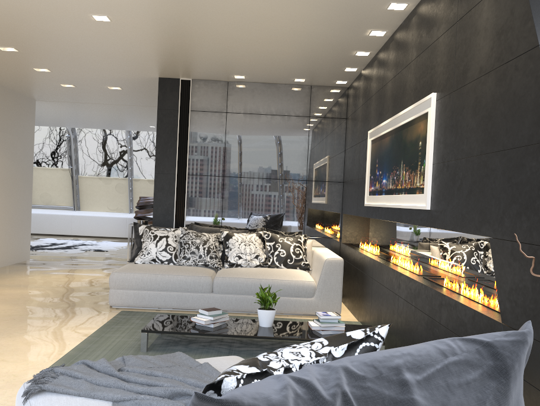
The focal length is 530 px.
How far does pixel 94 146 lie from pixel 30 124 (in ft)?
17.7

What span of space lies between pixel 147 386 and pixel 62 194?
14001 millimetres

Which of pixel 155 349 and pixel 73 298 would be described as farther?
pixel 73 298

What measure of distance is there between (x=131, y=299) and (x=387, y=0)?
3996 mm

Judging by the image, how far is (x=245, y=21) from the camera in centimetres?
478

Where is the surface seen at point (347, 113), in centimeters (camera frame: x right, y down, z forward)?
(106, -122, 725)

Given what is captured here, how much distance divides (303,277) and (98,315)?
2.27 m

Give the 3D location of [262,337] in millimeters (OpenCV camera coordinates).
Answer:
(-60, 1089, 4253)

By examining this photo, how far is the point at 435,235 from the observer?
460cm

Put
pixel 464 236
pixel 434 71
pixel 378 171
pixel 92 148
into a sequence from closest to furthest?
pixel 434 71 → pixel 464 236 → pixel 378 171 → pixel 92 148

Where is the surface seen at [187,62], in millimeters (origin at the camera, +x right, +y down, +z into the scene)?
(-993, -1687, 6333)

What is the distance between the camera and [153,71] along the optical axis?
687cm

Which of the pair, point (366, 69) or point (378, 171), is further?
point (366, 69)

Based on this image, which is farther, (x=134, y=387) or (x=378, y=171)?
(x=378, y=171)

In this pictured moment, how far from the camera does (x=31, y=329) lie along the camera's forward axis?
15.8 feet

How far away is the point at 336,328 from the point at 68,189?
12.4 meters

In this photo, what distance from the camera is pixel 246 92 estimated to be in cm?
725

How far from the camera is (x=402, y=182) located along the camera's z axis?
4.34 m

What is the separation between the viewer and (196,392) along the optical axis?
89cm

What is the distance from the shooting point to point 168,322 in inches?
179

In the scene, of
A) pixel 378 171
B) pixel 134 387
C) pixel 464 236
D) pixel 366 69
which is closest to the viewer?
pixel 134 387

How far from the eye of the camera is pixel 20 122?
899 centimetres

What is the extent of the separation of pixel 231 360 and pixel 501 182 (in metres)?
1.64
